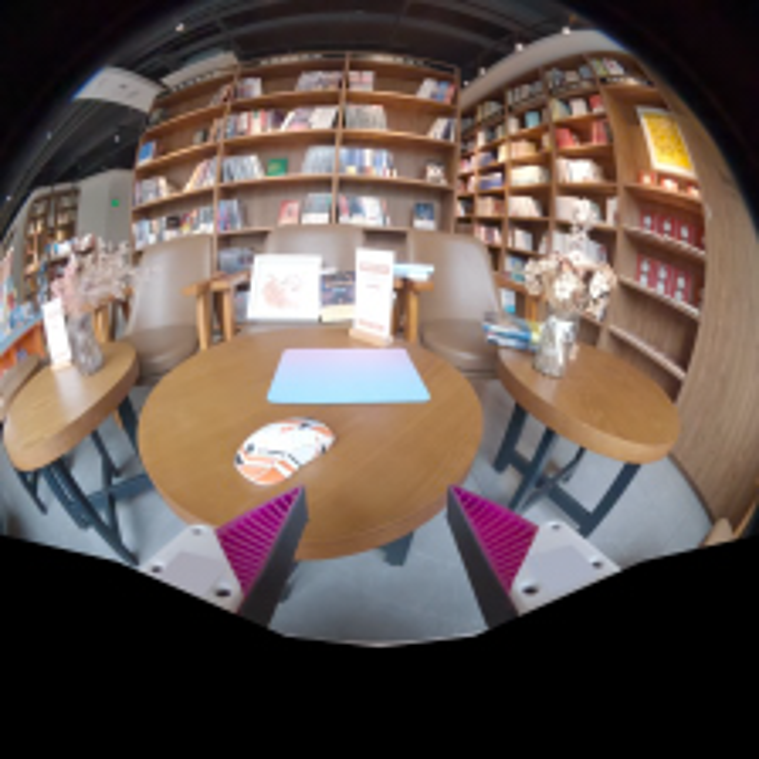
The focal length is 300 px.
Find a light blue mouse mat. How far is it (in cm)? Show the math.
Pixel: (354, 377)
Edge pixels: (276, 376), (418, 376)
Apparent span = 418 - 276 = 142 px
Actual span ≈ 25.5 cm
Distance = focal length × actual span / apparent span = 300 × 25.5 / 142 = 53.9 cm
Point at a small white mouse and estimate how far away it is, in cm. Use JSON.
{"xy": [286, 445], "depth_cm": 31.8}
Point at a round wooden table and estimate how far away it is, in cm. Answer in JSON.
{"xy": [391, 442], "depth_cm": 37.5}
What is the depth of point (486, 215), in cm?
308.2
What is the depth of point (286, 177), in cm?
157.2
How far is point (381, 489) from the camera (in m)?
0.304
